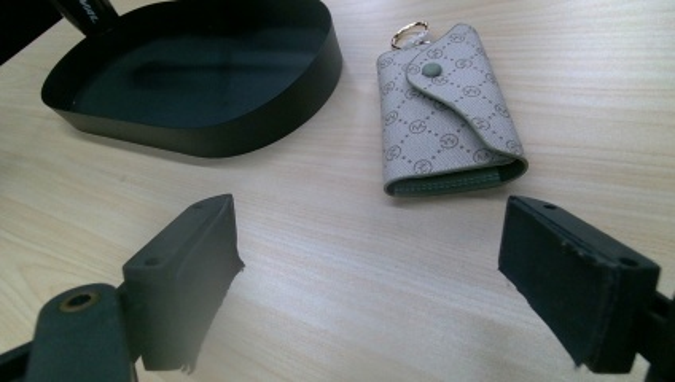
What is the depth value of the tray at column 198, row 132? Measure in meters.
0.216 meters.
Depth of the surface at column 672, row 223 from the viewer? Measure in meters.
0.139 meters.
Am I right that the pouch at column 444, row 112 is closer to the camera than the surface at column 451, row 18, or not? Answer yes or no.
Yes.
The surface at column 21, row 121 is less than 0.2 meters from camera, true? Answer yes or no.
No.
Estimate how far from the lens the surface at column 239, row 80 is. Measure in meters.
0.281 meters.
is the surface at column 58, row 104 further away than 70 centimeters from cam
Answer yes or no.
No.
